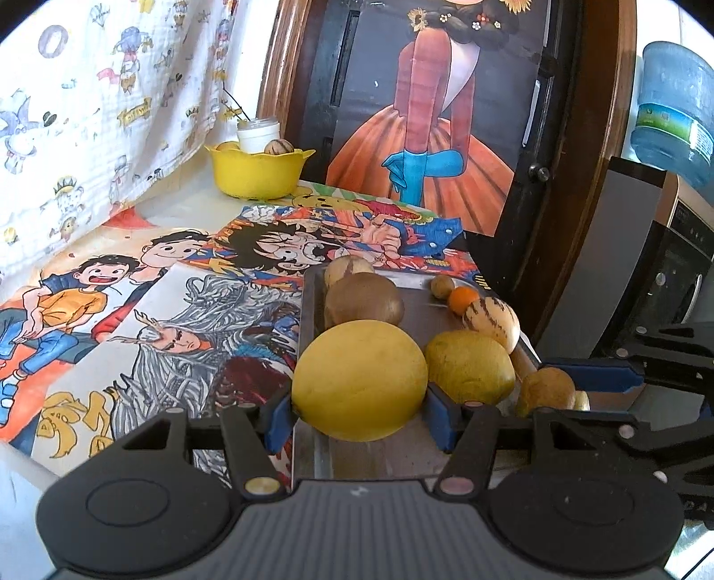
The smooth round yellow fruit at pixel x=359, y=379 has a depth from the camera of 11.9 centimetres.
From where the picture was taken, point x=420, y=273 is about 37.7 centimetres away.
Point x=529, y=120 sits 85.2 centimetres from the camera.
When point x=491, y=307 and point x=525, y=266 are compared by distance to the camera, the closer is point x=491, y=307.
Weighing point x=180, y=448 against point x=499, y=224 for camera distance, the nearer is point x=180, y=448.
